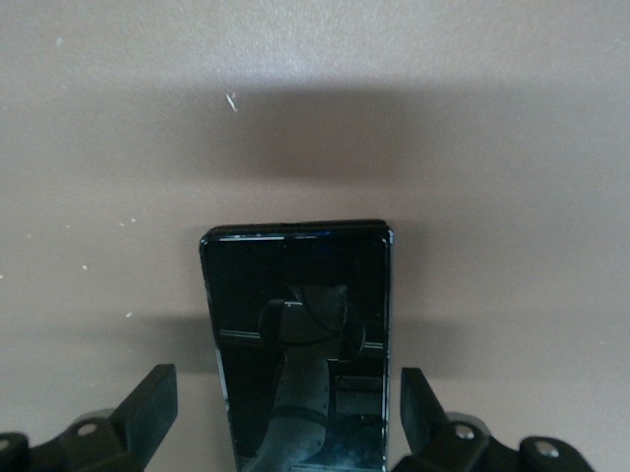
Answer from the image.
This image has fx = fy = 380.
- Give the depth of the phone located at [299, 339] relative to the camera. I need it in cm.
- 15.0 centimetres
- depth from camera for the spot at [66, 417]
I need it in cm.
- 18.3 centimetres
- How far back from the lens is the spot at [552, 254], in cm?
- 14.5 centimetres
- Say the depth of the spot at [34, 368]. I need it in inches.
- 6.8 inches
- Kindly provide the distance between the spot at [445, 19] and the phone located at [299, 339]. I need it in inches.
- 4.8 inches
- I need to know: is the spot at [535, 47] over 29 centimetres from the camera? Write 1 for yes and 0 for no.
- 0
